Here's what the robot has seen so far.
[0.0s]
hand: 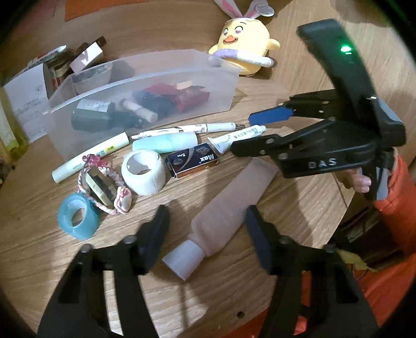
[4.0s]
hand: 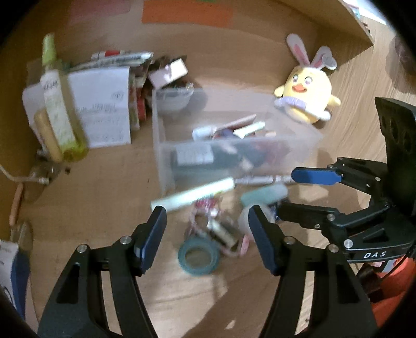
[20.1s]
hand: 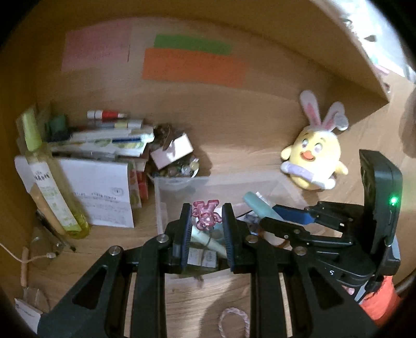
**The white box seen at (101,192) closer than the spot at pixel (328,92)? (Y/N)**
Y.

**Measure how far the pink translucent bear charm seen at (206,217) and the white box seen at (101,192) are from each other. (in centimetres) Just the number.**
16

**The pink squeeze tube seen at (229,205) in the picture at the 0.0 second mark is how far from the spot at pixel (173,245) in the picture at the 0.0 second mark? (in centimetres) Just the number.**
6

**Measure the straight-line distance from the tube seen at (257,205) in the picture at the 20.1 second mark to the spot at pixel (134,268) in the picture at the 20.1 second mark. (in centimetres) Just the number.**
16

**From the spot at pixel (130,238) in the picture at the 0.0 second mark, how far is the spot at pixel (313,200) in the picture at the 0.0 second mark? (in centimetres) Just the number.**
18

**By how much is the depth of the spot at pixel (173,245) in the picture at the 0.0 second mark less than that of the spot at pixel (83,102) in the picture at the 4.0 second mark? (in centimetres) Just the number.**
7

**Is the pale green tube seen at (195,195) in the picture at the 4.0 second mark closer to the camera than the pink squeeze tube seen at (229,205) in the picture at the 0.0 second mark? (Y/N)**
N.

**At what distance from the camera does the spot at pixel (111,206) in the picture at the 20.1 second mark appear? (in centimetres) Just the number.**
21

